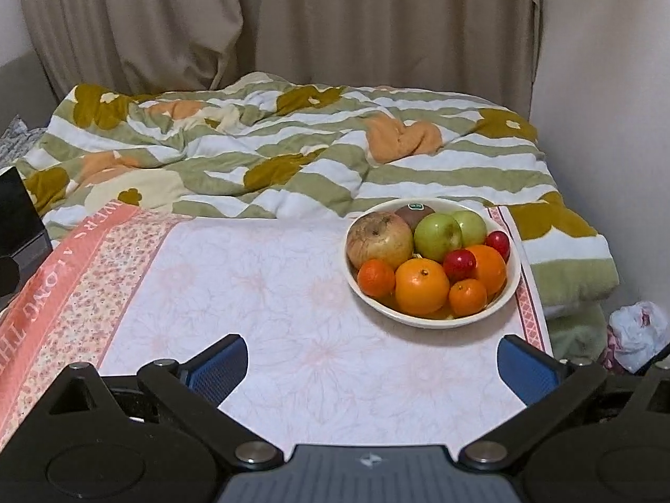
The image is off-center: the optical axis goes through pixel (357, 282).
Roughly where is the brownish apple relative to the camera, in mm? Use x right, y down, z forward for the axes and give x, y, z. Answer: [11, -6, 396]
